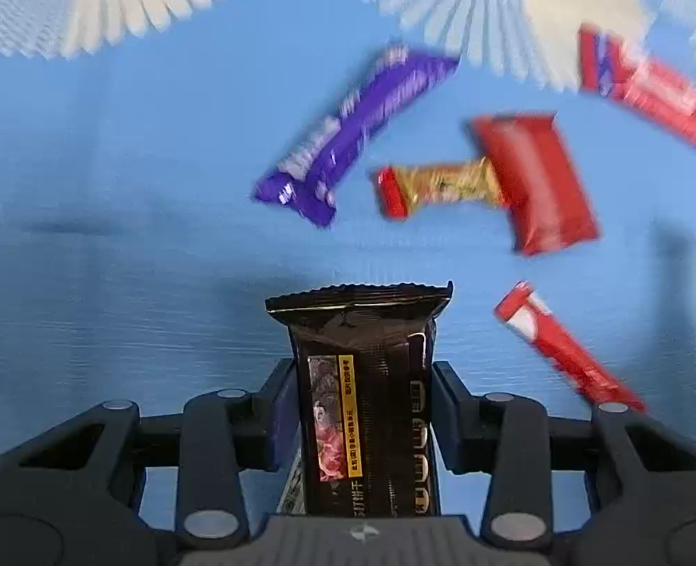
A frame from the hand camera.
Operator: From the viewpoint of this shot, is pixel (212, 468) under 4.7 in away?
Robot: yes
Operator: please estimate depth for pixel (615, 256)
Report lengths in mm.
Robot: 268 mm
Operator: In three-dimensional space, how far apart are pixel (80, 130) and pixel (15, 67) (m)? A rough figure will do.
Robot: 0.07 m
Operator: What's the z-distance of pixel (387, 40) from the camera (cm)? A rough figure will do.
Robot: 28 cm
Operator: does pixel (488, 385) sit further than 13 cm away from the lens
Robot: yes
